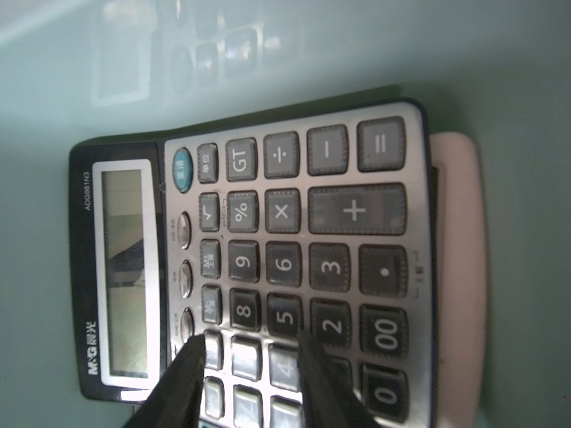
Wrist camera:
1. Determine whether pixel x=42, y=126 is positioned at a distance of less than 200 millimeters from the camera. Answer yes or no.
yes
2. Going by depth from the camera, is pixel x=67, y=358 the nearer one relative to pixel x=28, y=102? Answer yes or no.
no
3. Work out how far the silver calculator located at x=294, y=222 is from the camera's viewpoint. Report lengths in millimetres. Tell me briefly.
The silver calculator located at x=294, y=222 sits about 100 millimeters away.
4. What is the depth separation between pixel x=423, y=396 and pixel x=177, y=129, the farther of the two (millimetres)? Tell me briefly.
Pixel x=177, y=129 is farther by 26 millimeters.
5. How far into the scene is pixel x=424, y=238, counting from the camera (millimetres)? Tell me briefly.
Depth: 89 millimeters.
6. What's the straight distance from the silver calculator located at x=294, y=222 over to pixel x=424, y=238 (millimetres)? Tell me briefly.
Close to 45 millimeters.
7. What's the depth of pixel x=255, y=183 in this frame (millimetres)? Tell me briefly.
Around 104 millimeters.
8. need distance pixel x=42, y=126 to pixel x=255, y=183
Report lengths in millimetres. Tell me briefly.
Around 99 millimeters, point to point.
